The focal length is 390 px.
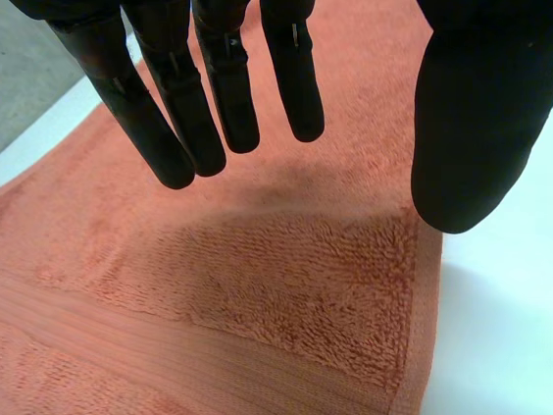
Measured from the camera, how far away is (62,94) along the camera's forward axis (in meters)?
0.606

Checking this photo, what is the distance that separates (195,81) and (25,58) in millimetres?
582

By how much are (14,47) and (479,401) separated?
0.676 meters

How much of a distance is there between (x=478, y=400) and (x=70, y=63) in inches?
26.68

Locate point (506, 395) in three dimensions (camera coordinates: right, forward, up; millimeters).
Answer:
(76, 123, -62)

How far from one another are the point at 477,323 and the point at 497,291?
0.050ft

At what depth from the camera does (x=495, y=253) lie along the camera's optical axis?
0.505ft

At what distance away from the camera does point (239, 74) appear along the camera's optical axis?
0.446 ft

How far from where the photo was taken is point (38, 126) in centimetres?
56.2

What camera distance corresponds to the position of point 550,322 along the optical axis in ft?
0.435

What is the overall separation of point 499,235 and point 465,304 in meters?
0.035

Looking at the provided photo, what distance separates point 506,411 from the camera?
0.395 feet

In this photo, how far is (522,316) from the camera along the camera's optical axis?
0.137 metres

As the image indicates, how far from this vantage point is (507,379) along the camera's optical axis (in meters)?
0.126

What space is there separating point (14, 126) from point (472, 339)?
0.658 meters

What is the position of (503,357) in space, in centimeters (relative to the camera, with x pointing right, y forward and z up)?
(7.9, 13.1, -5.3)

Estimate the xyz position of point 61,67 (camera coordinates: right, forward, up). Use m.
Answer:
(-0.330, 0.597, 0.215)

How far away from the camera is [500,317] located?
0.139 meters
